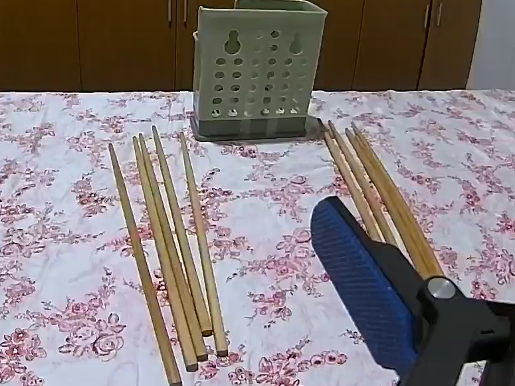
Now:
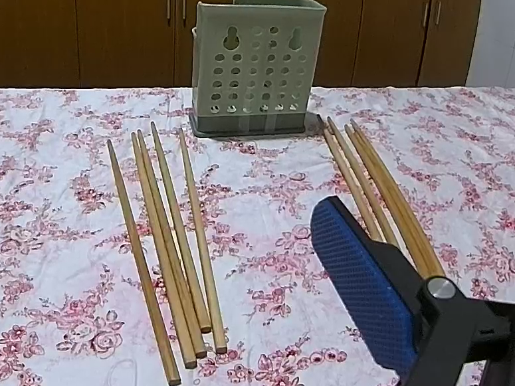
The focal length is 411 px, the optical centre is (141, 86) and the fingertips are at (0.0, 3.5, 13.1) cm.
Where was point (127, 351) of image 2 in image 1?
[129, 354]
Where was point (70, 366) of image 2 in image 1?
[72, 368]
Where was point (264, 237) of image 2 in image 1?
[265, 240]
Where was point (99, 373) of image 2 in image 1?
[101, 375]
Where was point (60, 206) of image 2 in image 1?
[61, 209]
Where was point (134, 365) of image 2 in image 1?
[136, 368]
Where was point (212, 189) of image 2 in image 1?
[213, 193]
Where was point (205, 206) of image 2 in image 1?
[206, 210]
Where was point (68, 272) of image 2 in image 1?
[70, 275]
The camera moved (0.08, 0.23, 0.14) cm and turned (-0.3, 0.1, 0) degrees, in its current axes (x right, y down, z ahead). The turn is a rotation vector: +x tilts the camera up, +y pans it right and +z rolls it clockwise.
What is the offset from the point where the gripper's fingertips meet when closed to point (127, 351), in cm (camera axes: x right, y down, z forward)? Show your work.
Same point in image 1: (129, 354)
Lens distortion: too large to triangulate
Depth ~ 19.6 cm
Right of the camera ~ -0.8 cm
Down from the camera ~ 15.0 cm
Offset = (right, down, depth) - fingertips = (-0.8, 15.0, 19.6) - (0.0, 3.5, 13.1) = (-0.8, 11.5, 6.5) cm
Between the fingers? no
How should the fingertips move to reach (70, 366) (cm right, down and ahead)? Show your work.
Same point in image 1: (72, 368)
Lens distortion: too large to triangulate
Depth ~ 18.5 cm
Right of the camera ~ -3.9 cm
Down from the camera ~ 15.4 cm
Offset = (right, down, depth) - fingertips = (-3.9, 15.4, 18.5) - (0.0, 3.5, 13.1) = (-3.9, 11.9, 5.4) cm
Between the fingers? no
